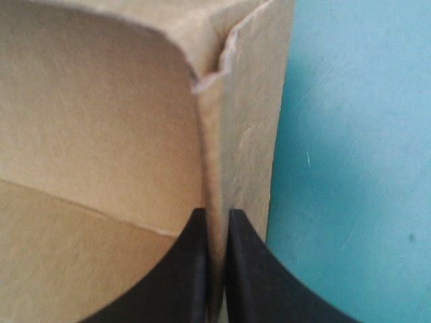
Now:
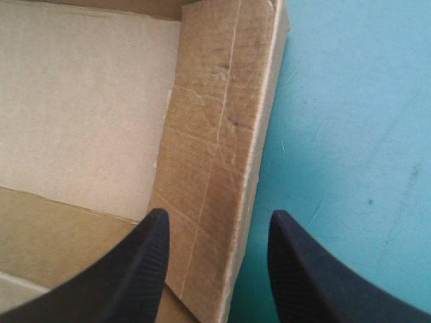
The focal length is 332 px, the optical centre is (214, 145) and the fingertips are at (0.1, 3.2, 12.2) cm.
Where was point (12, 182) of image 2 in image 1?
[14, 177]
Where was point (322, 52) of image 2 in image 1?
[364, 44]
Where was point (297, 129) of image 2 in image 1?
[326, 141]
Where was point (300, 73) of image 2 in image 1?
[335, 72]
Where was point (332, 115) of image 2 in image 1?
[371, 126]
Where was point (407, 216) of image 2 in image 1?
out of view
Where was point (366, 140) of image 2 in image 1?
[411, 161]
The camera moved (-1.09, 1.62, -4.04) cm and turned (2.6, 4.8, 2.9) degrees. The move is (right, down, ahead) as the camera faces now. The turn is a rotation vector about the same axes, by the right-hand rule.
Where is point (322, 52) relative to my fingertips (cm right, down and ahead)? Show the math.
Match in image 1: (364, 44)
Lens distortion: small
Corrected for the turn = (364, 44) rotated by (-2.6, -4.8, -2.9) degrees = (325, 57)
Shift in y = 57 - 52 = 5 px, too small to triangulate
Estimated depth ≈ 25.4 cm
Right of the camera ≈ 8.1 cm
Down from the camera ≈ -7.1 cm
From the fingertips = (right, down, depth) - fingertips = (8.1, -7.1, 25.4) - (0.1, 3.2, 12.2) = (8.0, -10.3, 13.2) cm
Between the fingers? no
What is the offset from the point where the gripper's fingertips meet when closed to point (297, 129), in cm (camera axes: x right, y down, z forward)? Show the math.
Match in image 1: (326, 141)
Lens distortion: small
Corrected for the turn = (326, 141) rotated by (-2.6, -4.8, -2.9) degrees = (296, 151)
Shift in y = 151 - 129 = 22 px
Pixels from centre = 151 - 145 = 6 px
Depth = (focal length · move down - pixels from centre · move ahead) / shift = (332 · 1.62 - 6 · (-4.04)) / 22 = (537.84 - (-24.24)) / 22 = 562.08 / 22 = 25.5 cm
Right of the camera = (x - centre x) · depth / focal length = (297 - 214) · 25.5 / 332 = 6.4 cm
Down from the camera = (y - centre y) · depth / focal length = (129 - 145) · 25.5 / 332 = -1.2 cm
From the fingertips = (right, down, depth) - fingertips = (6.4, -1.2, 25.5) - (0.1, 3.2, 12.2) = (6.3, -4.4, 13.3) cm
Between the fingers? no
